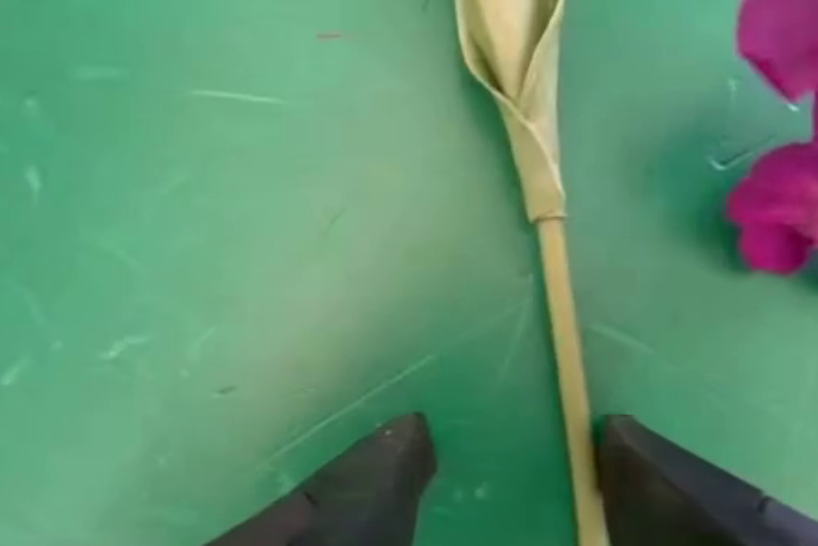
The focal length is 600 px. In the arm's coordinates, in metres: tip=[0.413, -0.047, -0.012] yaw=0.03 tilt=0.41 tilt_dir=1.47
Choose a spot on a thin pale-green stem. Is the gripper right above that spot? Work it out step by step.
Thin pale-green stem: pixel (565, 352)
Going straight down, the gripper lands at: (490, 443)
Error right in the image: about 0.013 m
Error up in the image: about 0.017 m
Image right, in the arm's axes = (cos(yaw), sin(yaw)) = (cos(0.03), sin(0.03)) = (1.000, 0.030)
Image up, in the arm's axes = (-sin(yaw), cos(yaw)) = (-0.030, 1.000)
Move = error right * image right + error up * image up = 0.013 * (1.000, 0.030) + 0.017 * (-0.030, 1.000) = (0.012, 0.017) m
New position = tip + move = (0.413, -0.047) + (0.012, 0.017) = (0.425, -0.030) m
Length of the move = sqrt(0.012^2 + 0.017^2) = 0.021 m
Lined up (within 0.02 m)? 0.021 >= 0.02, so no
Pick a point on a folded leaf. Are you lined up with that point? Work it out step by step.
Folded leaf: pixel (517, 67)
Going straight down, the gripper lands at: (490, 443)
Error right in the image: about 0.003 m
Error up in the image: about 0.064 m
Image right, in the arm's axes = (cos(yaw), sin(yaw)) = (cos(0.03), sin(0.03)) = (1.000, 0.030)
Image up, in the arm's axes = (-sin(yaw), cos(yaw)) = (-0.030, 1.000)
Move = error right * image right + error up * image up = 0.003 * (1.000, 0.030) + 0.064 * (-0.030, 1.000) = (0.001, 0.064) m
New position = tip + move = (0.413, -0.047) + (0.001, 0.064) = (0.414, 0.017) m
Length of the move = sqrt(0.001^2 + 0.064^2) = 0.064 m
Lined up (within 0.02 m)? 0.064 >= 0.02, so no
